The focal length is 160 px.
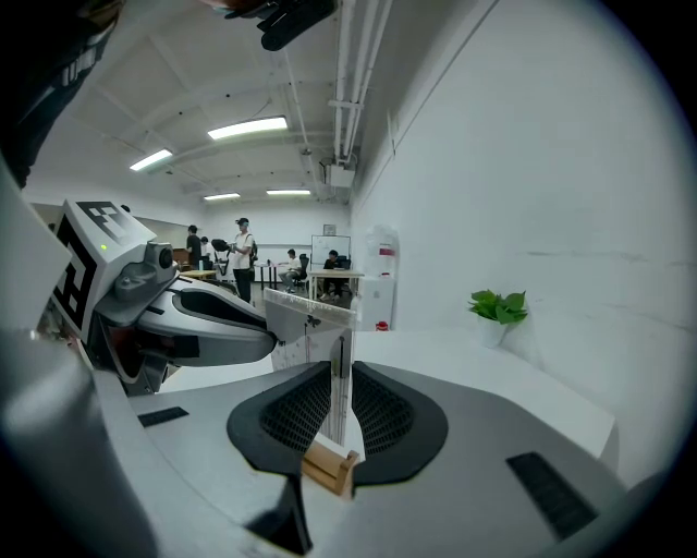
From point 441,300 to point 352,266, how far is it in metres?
3.33

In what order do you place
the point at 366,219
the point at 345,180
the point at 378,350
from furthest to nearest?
the point at 345,180 → the point at 366,219 → the point at 378,350

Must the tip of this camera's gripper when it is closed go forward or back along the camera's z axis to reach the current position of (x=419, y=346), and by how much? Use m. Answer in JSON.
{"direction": "forward", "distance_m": 0.344}

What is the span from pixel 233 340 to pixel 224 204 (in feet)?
19.81

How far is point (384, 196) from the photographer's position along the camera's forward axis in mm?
1609

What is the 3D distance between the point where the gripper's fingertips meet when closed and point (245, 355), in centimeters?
7.4

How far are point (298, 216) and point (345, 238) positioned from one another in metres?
1.47

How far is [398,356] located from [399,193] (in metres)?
1.29

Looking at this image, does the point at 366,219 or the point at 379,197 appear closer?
the point at 379,197

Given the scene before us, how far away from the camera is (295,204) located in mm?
4309

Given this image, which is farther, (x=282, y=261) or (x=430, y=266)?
(x=282, y=261)

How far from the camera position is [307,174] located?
3.54 meters

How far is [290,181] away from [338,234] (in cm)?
190.1

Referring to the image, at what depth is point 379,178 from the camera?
1769mm

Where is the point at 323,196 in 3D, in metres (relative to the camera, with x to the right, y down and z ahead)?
(-0.659, -2.263, 4.218)

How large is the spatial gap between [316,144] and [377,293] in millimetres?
2895

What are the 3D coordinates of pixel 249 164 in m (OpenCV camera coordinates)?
(-2.147, -2.529, 2.869)

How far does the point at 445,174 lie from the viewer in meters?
0.67

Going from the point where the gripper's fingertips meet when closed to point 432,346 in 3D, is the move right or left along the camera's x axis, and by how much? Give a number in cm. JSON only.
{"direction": "right", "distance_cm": 26.2}

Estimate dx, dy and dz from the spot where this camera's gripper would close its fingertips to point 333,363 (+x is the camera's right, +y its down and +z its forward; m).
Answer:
(-0.003, 0.004, 0.000)

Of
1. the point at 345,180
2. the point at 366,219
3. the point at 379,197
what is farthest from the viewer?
the point at 345,180

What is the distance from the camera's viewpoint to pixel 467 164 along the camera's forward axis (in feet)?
1.70

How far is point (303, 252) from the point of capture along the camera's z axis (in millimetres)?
4481

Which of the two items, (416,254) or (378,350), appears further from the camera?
(416,254)

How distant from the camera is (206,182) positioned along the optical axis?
3235 millimetres

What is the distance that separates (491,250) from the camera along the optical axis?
1.520 feet

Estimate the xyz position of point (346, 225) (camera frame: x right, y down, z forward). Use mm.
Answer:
(-36, -1499, 4419)
